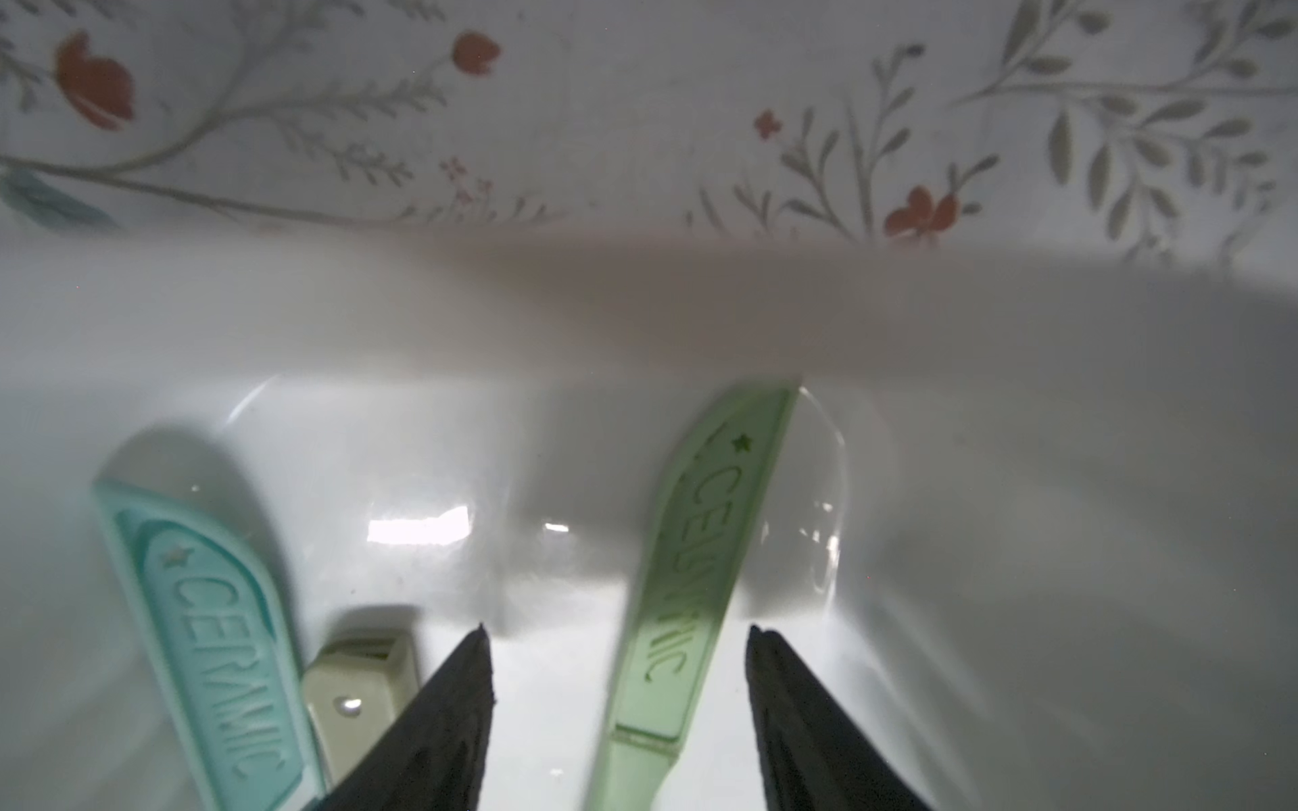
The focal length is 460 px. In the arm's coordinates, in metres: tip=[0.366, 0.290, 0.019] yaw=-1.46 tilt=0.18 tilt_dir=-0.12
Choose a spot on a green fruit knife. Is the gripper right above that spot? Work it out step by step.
Green fruit knife: at (695, 561)
Where the gripper would land: (631, 643)
Offset right in the picture ≈ 0.013 m
Offset up in the picture ≈ 0.020 m
Picture right, in the arm's axes = (cos(yaw), sin(yaw)) = (cos(-1.46), sin(-1.46)) = (0.111, -0.994)
Picture up, in the arm's axes = (-sin(yaw), cos(yaw)) = (0.994, 0.111)
Move = offset right · picture right + offset up · picture up = 0.013 · (0.111, -0.994) + 0.020 · (0.994, 0.111) = (0.021, -0.011) m
Target = tip + move = (0.366, 0.290) + (0.021, -0.011) = (0.387, 0.279) m
Length of the move = √(0.021² + (-0.011)²) = 0.024 m
Lined up (within 0.02 m)? 0.024 ≥ 0.02, so no
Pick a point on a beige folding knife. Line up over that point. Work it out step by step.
Beige folding knife: at (366, 673)
Where the gripper would land: (631, 643)
Offset right in the picture ≈ -0.053 m
Offset up in the picture ≈ -0.001 m
Picture right, in the arm's axes = (cos(yaw), sin(yaw)) = (cos(-1.46), sin(-1.46)) = (0.111, -0.994)
Picture up, in the arm's axes = (-sin(yaw), cos(yaw)) = (0.994, 0.111)
Move = offset right · picture right + offset up · picture up = -0.053 · (0.111, -0.994) + (-0.001) · (0.994, 0.111) = (-0.007, 0.053) m
Target = tip + move = (0.366, 0.290) + (-0.007, 0.053) = (0.359, 0.343) m
Length of the move = √((-0.007)² + 0.053²) = 0.053 m
Lined up before moving (within 0.02 m)? 0.053 ≥ 0.02, so no
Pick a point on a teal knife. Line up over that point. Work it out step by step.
Teal knife: at (203, 631)
Where the gripper would land: (631, 643)
Offset right in the picture ≈ -0.079 m
Offset up in the picture ≈ 0.012 m
Picture right, in the arm's axes = (cos(yaw), sin(yaw)) = (cos(-1.46), sin(-1.46)) = (0.111, -0.994)
Picture up, in the arm's axes = (-sin(yaw), cos(yaw)) = (0.994, 0.111)
Move = offset right · picture right + offset up · picture up = -0.079 · (0.111, -0.994) + 0.012 · (0.994, 0.111) = (0.003, 0.080) m
Target = tip + move = (0.366, 0.290) + (0.003, 0.080) = (0.369, 0.370) m
Length of the move = √(0.003² + 0.080²) = 0.080 m
Lined up before moving (within 0.02 m)? 0.080 ≥ 0.02, so no
